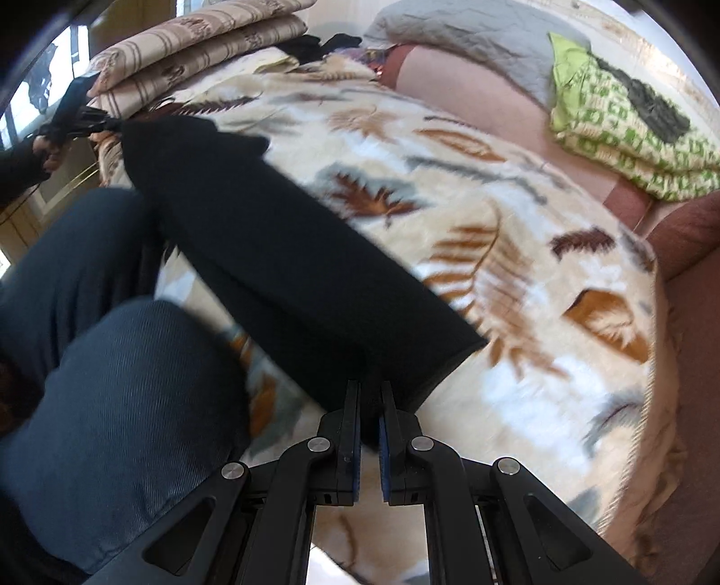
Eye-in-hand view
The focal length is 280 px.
camera range to the pants seen at (x=279, y=243)	18 centimeters.
point (x=524, y=321) compared to point (x=526, y=118), nearer	Point (x=524, y=321).
point (x=500, y=134) minus point (x=300, y=312) depth	33 centimeters.
point (x=219, y=246) camera range	18 centimeters.
point (x=461, y=223) distance from lens	22 centimeters.
lens-to-point (x=536, y=256) distance	25 centimeters.
the pants seen at (x=279, y=243) / point (x=219, y=246) distance	5 centimeters.
